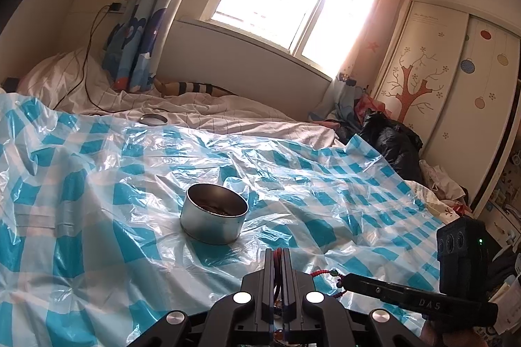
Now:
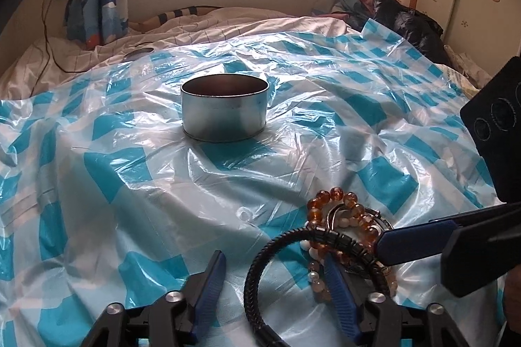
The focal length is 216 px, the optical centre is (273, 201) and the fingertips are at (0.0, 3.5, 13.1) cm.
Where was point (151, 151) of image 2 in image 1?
[159, 236]
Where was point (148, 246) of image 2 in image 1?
[152, 300]
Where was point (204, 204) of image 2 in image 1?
[190, 285]
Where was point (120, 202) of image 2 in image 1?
[135, 266]
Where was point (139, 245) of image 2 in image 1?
[145, 297]
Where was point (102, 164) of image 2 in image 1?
[128, 236]
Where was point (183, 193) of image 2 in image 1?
[179, 275]
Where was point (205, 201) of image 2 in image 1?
[191, 283]
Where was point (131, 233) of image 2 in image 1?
[140, 288]
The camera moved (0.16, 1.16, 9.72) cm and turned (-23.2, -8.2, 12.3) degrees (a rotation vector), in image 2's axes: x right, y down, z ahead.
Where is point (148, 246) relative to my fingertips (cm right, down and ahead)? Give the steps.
Match in image 1: (152, 300)
Lens distortion: too large to triangulate
Estimated depth ~ 11.5 cm
Right of the camera ~ -7.7 cm
Down from the camera ~ 2.8 cm
From the fingertips = (right, down, depth) - fingertips = (-7.7, 2.8, 11.5) - (0.0, 3.5, 13.1) = (-7.7, -0.7, -1.6) cm
Between the fingers? no
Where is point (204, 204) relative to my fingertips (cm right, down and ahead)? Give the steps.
Match in image 1: (190, 285)
Lens distortion: too large to triangulate
Estimated depth ~ 13.8 cm
Right of the camera ~ -4.6 cm
Down from the camera ~ 0.2 cm
From the fingertips = (right, down, depth) - fingertips = (-4.6, 0.2, 13.8) - (0.0, 3.5, 13.1) = (-4.6, -3.3, 0.7) cm
Between the fingers? no
